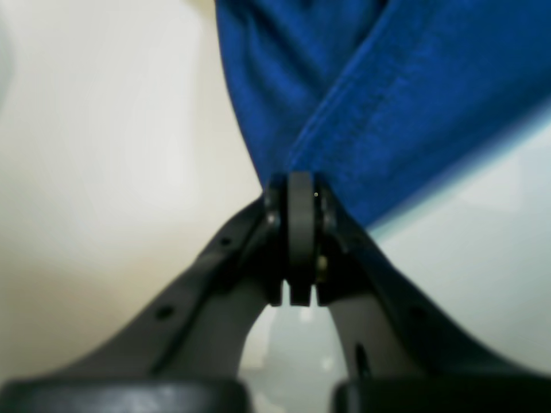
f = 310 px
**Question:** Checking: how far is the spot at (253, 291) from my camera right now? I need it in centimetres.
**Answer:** Maybe 9.1 centimetres.

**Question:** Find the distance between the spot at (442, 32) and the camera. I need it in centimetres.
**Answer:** Estimated at 15.0 centimetres.

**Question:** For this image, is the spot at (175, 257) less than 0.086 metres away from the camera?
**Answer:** No

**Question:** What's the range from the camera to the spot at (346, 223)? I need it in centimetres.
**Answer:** It's about 9.1 centimetres away.

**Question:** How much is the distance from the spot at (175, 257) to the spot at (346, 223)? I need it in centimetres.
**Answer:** approx 13.7 centimetres

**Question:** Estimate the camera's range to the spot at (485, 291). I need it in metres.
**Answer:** It's about 0.155 metres away.

